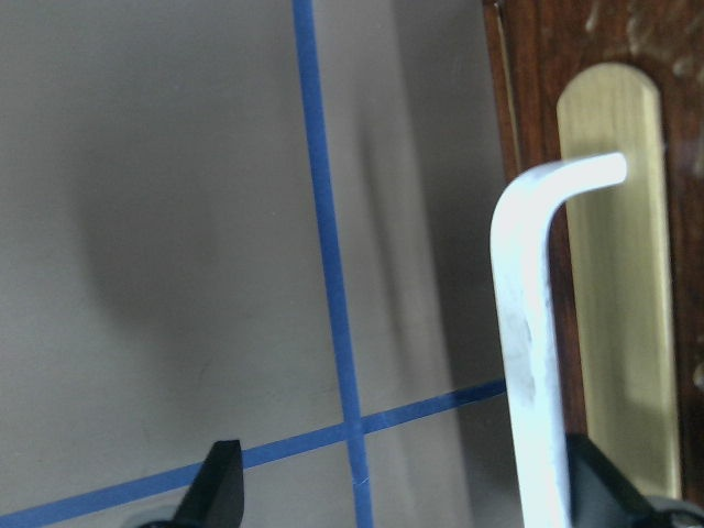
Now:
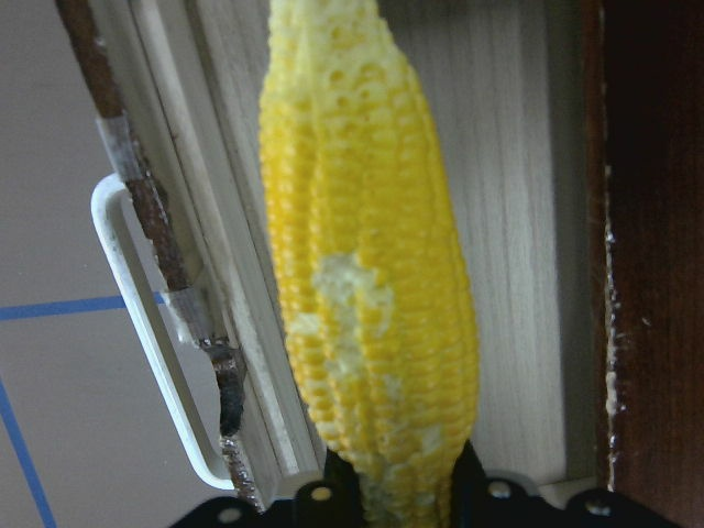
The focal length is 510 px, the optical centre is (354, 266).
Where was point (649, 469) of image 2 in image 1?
out of view
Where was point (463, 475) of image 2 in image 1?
moved
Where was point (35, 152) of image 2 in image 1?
out of view
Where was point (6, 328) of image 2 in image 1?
out of view
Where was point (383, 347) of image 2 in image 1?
out of view
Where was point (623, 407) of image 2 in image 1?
out of view
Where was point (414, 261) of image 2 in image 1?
out of view
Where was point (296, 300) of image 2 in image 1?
out of view
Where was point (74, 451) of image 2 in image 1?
out of view
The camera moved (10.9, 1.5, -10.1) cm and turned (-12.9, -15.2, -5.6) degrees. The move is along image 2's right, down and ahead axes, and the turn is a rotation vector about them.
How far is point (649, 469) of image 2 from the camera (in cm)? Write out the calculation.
Match in image 1: out of view, so can't triangulate
Depth: about 19.6 cm
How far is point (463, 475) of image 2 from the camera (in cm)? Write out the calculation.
Match in image 1: it moved, so can't triangulate
Depth: about 12.5 cm
